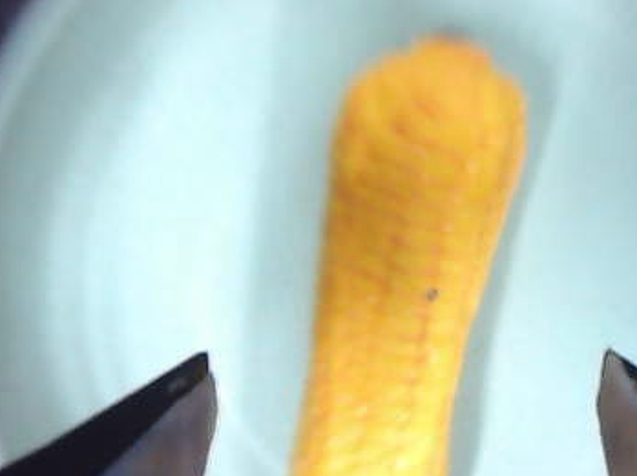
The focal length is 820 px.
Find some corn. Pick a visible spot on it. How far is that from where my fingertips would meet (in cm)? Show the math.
Where the fingertips would meet: pixel (410, 373), depth ≈ 13.4 cm
Corn: pixel (429, 135), depth ≈ 15.4 cm
Ahead = object depth - fingertip depth = 15.4 - 13.4 = 2.0 cm
Right of the fingertips ≈ 0.4 cm
Down from the fingertips ≈ -4.1 cm
Distance = √(ahead² + right² + down²) = √(2.0² + 0.4² + (-4.1)²) = 4.6 cm
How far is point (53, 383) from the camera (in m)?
0.185
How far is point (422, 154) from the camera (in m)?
0.154
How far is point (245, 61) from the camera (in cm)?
18.5
